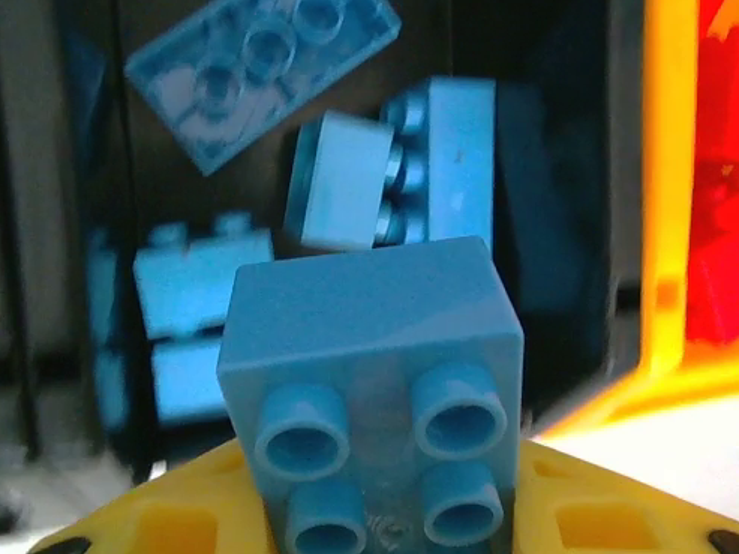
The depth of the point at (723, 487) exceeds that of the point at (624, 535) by 187 mm.
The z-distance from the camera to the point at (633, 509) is 67 mm.
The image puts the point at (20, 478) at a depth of 103 mm.
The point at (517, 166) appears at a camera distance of 155 mm.
